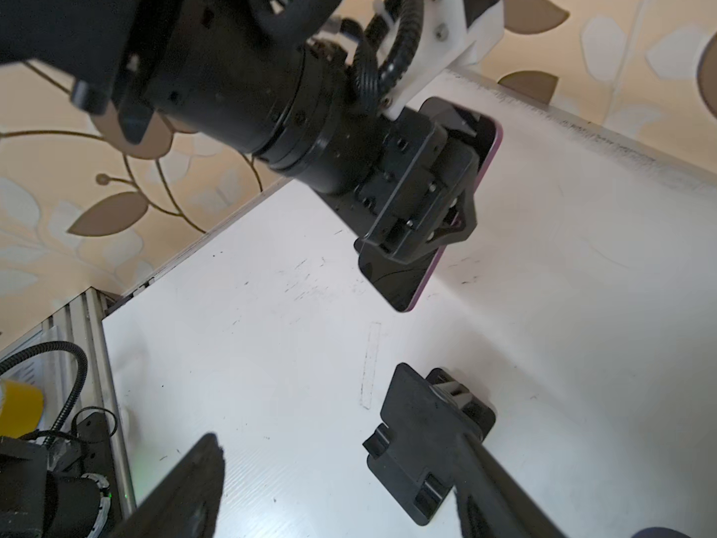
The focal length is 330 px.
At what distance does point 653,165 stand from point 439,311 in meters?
0.304

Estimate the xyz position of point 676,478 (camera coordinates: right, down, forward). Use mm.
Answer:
(246, 152, 284)

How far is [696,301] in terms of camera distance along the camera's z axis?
343 millimetres

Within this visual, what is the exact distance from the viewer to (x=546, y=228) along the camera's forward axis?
0.411 meters

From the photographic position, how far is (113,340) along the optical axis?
466 mm

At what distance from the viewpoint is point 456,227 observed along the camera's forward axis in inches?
9.31

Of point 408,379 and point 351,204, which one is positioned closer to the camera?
point 351,204

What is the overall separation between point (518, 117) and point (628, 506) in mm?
444

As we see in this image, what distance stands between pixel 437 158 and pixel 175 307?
1.429ft

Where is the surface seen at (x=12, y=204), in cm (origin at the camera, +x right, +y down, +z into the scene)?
(-44.7, -7.7, 39.6)

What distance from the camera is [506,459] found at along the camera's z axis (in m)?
0.311

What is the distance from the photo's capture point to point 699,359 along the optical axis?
32.0 cm

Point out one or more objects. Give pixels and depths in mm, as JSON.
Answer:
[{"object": "black phone stand", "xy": [417, 451], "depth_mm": 266}]

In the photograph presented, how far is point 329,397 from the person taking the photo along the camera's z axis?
366mm

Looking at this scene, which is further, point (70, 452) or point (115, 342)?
point (115, 342)

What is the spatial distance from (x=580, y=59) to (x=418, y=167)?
448mm

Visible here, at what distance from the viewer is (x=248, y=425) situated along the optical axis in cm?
36.8
